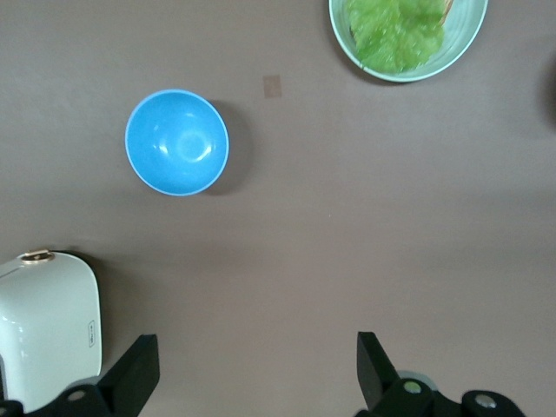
Along the tool's pointing axis, how far past the tip is the bowl @ column 176, row 134?
1. 12.8 inches 2. 6.5 inches
1. 12.8 inches
How big is the sideways gap from the hand to the bowl @ column 176, row 134, and which way?
1. 5.4 inches to the left 2. 5.4 inches to the right
1. 5.4 inches to the left
Should the arm shift up or down, in the image from its camera, to be aimed at the bowl @ column 176, row 134?
1. up 2. down
1. up
